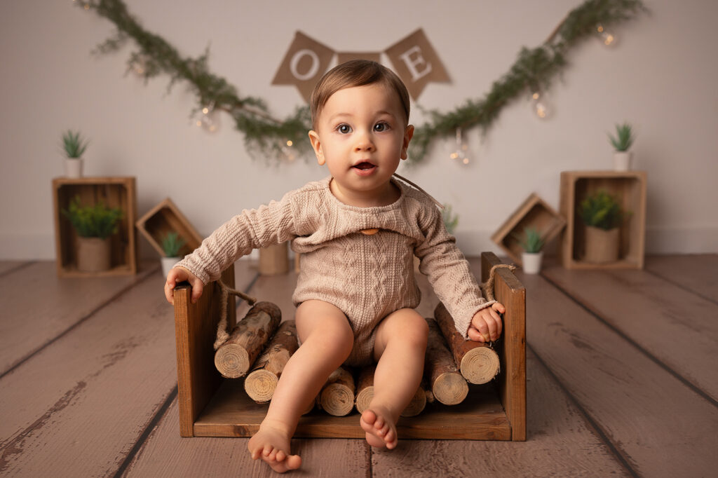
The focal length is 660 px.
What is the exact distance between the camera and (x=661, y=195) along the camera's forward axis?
2922 mm

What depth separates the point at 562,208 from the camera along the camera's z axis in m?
2.80

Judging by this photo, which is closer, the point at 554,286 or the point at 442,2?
the point at 554,286

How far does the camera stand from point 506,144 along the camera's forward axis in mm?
2867

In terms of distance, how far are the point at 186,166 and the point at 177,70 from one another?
40 cm

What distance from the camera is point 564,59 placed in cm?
281

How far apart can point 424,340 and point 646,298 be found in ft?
3.98

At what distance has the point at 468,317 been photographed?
1.21 metres

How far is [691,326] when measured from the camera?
1.81m

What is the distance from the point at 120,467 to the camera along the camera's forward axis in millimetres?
1047

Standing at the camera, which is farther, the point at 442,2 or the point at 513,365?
the point at 442,2

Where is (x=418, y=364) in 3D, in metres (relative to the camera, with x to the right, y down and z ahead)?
(0.11, 0.22, 1.16)

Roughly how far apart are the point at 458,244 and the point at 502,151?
0.45 meters

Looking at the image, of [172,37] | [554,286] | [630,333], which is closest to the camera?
[630,333]

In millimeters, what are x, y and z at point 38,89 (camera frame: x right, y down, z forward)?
(-1362, -637, 2791)

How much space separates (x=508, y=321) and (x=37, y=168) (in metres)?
2.42

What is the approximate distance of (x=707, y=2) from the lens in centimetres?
279

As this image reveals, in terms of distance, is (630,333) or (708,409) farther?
(630,333)

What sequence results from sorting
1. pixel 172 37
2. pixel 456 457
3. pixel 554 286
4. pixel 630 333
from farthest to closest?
pixel 172 37 → pixel 554 286 → pixel 630 333 → pixel 456 457

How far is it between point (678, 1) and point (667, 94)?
39cm

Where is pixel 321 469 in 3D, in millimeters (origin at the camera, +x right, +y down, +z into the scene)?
(-59, 364, 1032)

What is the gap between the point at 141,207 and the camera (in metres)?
2.87

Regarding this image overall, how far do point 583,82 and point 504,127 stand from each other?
39cm
